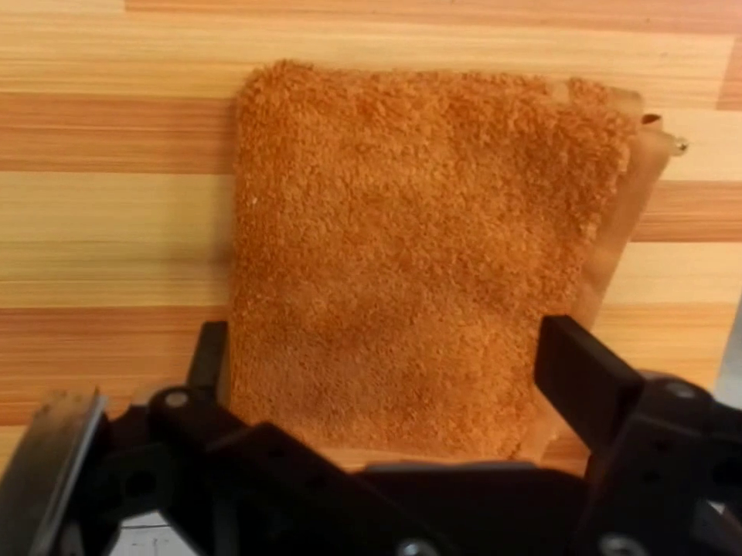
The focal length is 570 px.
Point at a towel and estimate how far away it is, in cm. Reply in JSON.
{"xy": [424, 231], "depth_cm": 23.3}
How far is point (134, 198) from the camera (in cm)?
23.9
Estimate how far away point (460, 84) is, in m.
0.22
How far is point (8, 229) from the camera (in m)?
0.24
